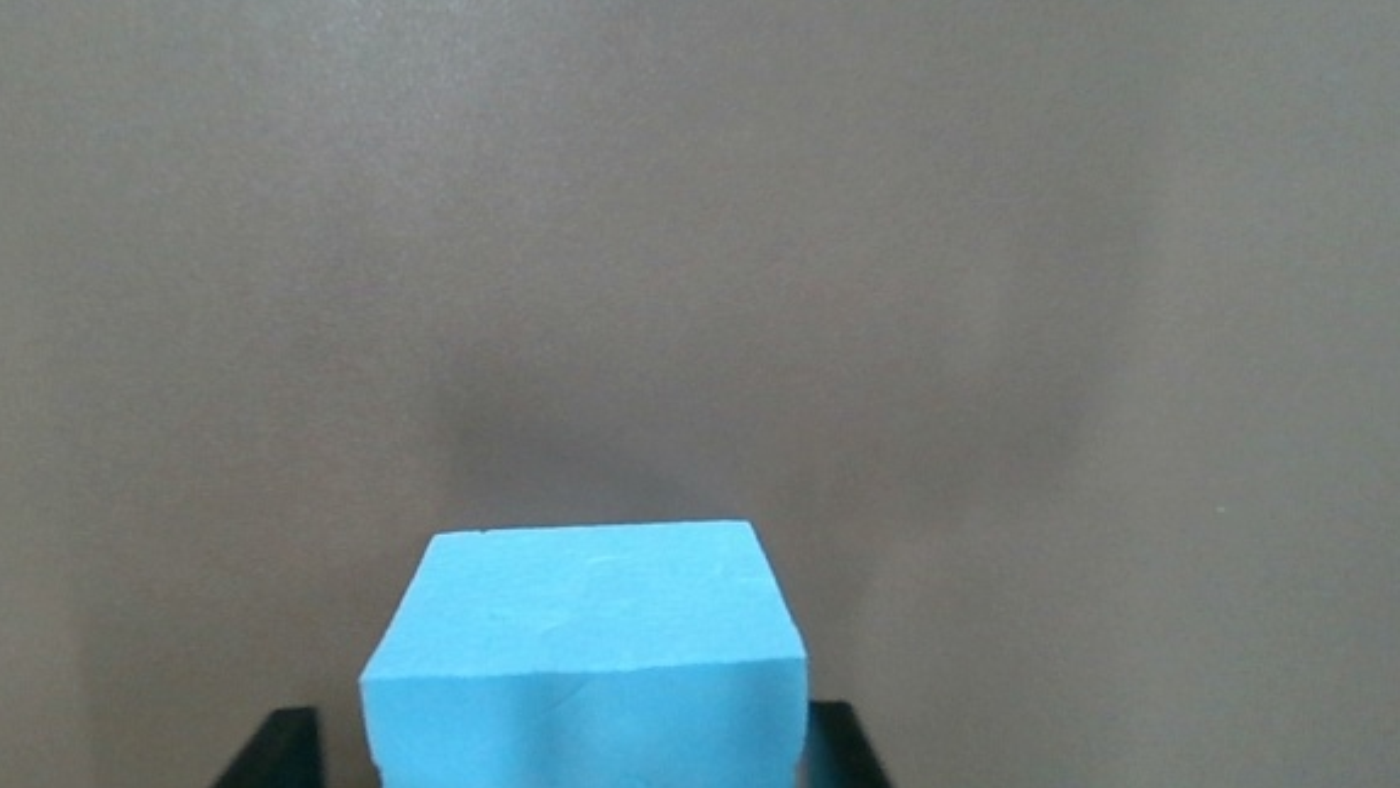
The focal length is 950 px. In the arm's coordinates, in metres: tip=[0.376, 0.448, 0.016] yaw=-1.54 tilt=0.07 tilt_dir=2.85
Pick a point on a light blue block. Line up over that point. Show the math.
Light blue block: pixel (584, 694)
Where the gripper would land: (562, 730)
Offset right in the picture ≈ 0.007 m
Offset up in the picture ≈ 0.029 m
Picture right, in the arm's axes = (cos(yaw), sin(yaw)) = (cos(-1.54), sin(-1.54)) = (0.031, -1.000)
Picture up, in the arm's axes = (-sin(yaw), cos(yaw)) = (1.000, 0.031)
Move = offset right × picture right + offset up × picture up = 0.007 × (0.031, -1.000) + 0.029 × (1.000, 0.031) = (0.029, -0.006) m
New position = tip + move = (0.376, 0.448) + (0.029, -0.006) = (0.405, 0.442) m
Distance to move = √(0.029² + (-0.006)²) = 0.030 m
Already lined up (within 0.02 m)? 0.030 ≥ 0.02, so no
